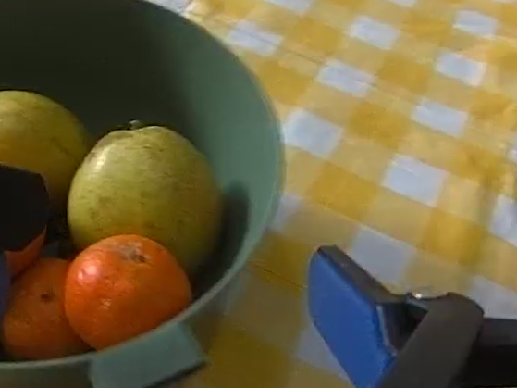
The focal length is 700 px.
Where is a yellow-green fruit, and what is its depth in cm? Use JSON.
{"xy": [142, 181], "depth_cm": 26.1}
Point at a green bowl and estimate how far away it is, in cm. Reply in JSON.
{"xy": [112, 56], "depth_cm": 33.3}
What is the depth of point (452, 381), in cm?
7.1
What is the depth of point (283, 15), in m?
0.45
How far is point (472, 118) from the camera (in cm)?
38.7
